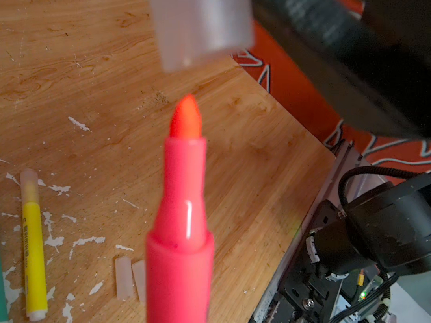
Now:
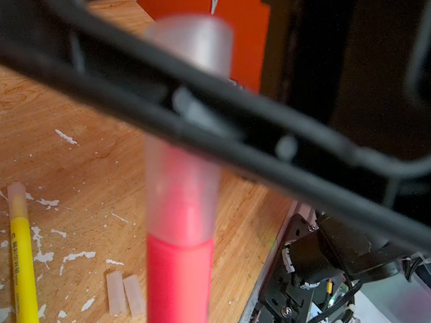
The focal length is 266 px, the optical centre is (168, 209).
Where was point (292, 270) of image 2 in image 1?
[317, 259]
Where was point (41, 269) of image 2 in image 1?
[52, 253]
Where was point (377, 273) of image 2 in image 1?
[417, 266]
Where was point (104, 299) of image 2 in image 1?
[112, 283]
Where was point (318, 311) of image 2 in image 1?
[347, 304]
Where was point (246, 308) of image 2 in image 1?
[263, 298]
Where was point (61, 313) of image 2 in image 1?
[69, 296]
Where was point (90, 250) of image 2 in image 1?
[100, 236]
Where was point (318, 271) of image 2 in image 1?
[346, 262]
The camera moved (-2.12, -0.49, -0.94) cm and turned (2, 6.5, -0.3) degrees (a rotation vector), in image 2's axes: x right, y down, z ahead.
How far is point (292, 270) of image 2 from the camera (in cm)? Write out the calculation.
In image 1: (317, 259)
Lens distortion: small
Without the rotation = (317, 259) rotated by (-2, -6.5, 0.3) degrees = (280, 266)
Parallax in x = 280 - 292 = -12 px
Pixels from centre = 280 - 168 = 112 px
Depth = (focal length * move right - pixels from centre * move ahead) / parallax = (266 * (-2.12) - 112 * (-0.94)) / (-12) = (-563.92 - (-105.28)) / (-12) = -458.64 / (-12) = 38.2 cm
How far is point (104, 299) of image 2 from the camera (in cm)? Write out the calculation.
In image 1: (112, 283)
Lens distortion: small, but non-square pixels can throw off triangulation
Depth: about 25.5 cm
